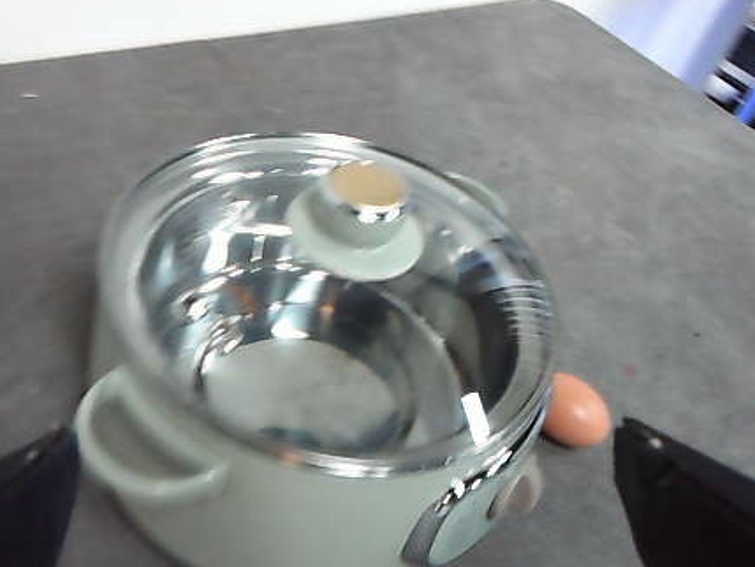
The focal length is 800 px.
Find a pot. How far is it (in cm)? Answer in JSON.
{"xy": [312, 411], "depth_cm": 48.8}
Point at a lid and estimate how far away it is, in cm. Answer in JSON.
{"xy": [337, 300], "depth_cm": 52.6}
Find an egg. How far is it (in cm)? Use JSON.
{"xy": [578, 419], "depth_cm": 52.7}
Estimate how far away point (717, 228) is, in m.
0.78
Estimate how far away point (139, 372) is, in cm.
34.4
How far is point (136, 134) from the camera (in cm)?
68.4
